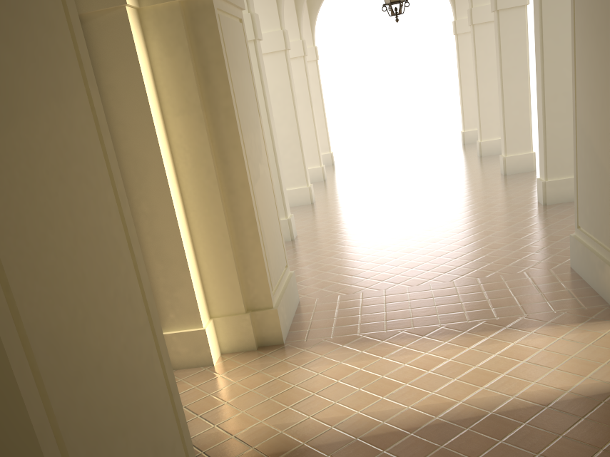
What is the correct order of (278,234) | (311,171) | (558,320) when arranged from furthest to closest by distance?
1. (311,171)
2. (278,234)
3. (558,320)

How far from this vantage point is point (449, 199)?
44.0 feet

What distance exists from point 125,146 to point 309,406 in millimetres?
3080

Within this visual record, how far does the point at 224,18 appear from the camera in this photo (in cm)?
665

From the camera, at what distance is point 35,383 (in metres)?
2.37

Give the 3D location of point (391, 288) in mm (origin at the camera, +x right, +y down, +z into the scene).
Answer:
(1141, 789, 8220)

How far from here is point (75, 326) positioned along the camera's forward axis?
2.74 meters

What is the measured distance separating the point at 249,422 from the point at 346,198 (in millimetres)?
10816

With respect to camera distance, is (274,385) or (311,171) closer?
(274,385)

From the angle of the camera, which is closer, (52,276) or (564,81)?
(52,276)

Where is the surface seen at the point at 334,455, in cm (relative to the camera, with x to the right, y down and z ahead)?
(23, 171, 452)

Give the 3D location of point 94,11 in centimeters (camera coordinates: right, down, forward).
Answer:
(-189, -192, 600)

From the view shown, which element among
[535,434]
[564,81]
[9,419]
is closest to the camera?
[9,419]

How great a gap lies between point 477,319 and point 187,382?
3.18 metres

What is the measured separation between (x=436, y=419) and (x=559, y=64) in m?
8.11

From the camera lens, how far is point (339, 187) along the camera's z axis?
58.1ft

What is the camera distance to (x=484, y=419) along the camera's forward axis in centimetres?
467

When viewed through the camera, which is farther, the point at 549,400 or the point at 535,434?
the point at 549,400

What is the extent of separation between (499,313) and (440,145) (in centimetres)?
1753

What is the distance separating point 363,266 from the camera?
31.1ft

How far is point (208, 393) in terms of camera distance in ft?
19.6

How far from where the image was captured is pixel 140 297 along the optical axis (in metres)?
3.47

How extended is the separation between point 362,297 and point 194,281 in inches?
95.9
